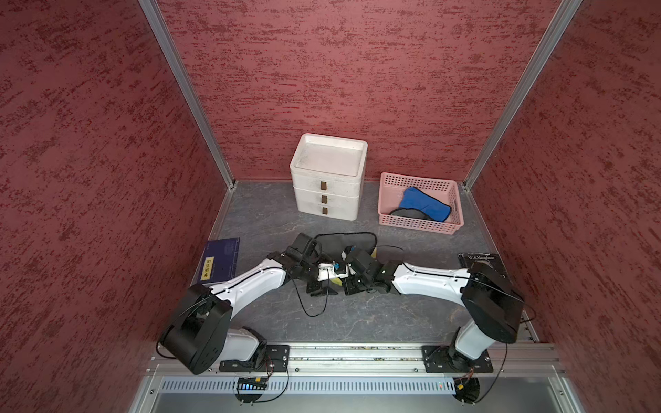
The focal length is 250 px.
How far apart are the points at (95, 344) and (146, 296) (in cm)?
15.9
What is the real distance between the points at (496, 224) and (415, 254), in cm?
39.7
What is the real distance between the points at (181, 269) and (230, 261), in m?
0.163
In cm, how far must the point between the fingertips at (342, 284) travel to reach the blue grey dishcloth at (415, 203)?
52.0
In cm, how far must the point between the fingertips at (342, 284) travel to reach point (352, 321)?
12.2
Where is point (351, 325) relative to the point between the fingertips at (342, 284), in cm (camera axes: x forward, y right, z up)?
-4.7, 2.9, -12.1
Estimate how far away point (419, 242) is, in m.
1.023
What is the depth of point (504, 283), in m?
0.481
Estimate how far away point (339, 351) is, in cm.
77.4
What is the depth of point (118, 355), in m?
0.638
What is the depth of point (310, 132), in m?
1.042
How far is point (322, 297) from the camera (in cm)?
87.9
